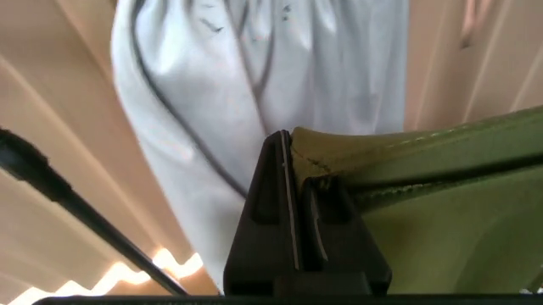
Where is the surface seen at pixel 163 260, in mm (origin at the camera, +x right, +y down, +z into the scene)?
(-367, 375, 933)

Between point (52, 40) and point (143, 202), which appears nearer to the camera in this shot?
point (52, 40)

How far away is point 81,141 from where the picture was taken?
0.550 metres

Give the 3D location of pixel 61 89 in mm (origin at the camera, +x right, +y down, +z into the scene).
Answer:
(-368, -110, 477)

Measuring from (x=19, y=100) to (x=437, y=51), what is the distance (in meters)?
0.796

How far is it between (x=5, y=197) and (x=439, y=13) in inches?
39.28

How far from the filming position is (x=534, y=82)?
0.660 meters

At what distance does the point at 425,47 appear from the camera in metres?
0.547

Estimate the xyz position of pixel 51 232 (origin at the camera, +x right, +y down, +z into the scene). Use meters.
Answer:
(-0.597, 0.222, 0.735)

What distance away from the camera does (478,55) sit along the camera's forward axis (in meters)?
0.581

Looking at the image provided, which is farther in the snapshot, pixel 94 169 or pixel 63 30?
pixel 94 169

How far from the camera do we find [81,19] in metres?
0.404

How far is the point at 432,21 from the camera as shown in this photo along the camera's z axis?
0.512 meters

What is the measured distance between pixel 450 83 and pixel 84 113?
30.63 inches

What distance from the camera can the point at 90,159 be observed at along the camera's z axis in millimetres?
585

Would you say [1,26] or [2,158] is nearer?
[2,158]

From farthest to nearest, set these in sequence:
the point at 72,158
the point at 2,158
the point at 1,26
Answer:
the point at 72,158 > the point at 1,26 > the point at 2,158

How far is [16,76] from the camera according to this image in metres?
0.447

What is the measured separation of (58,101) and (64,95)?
1.8 cm

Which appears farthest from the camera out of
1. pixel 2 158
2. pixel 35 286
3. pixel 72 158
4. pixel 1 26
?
pixel 35 286

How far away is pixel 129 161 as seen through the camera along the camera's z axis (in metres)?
0.611

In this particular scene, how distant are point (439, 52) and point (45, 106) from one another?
76.9 cm

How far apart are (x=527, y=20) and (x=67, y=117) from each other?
917mm
